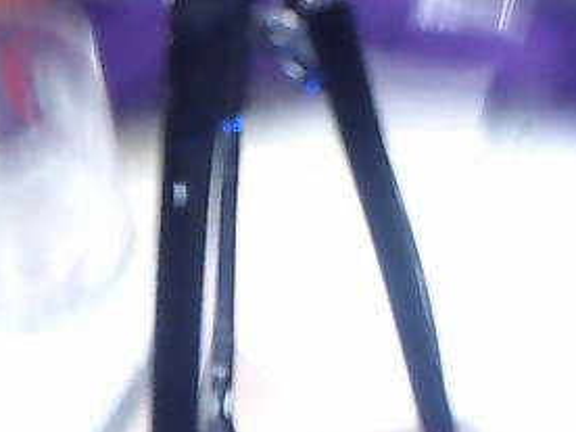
1. Need the farther of point (149, 32) and point (90, 122) from the camera. Reply in plain English.
Checking point (149, 32) against point (90, 122), the farther from the camera turns out to be point (149, 32).
2. Need the farther of point (49, 322) and point (395, 149) from the camera. Reply in plain English.
Checking point (49, 322) against point (395, 149), the farther from the camera turns out to be point (395, 149).
3. Need the farther of point (9, 324) and point (316, 126) from the camera. Reply in plain English.
Checking point (9, 324) against point (316, 126), the farther from the camera turns out to be point (316, 126).
4. Say the depth of point (520, 284). Reply in plain English.
Measured from the camera, point (520, 284) is 0.352 m away.
5. Between point (395, 149) and point (90, 122), how far is it? Reply in plain English.
In the real scene, point (90, 122) and point (395, 149) are separated by 0.154 m, point to point.
6. What is the distance between point (149, 32) and point (9, 324), measured point to point? Reply in plain English.
Taking depth into account, point (149, 32) and point (9, 324) are 0.115 m apart.
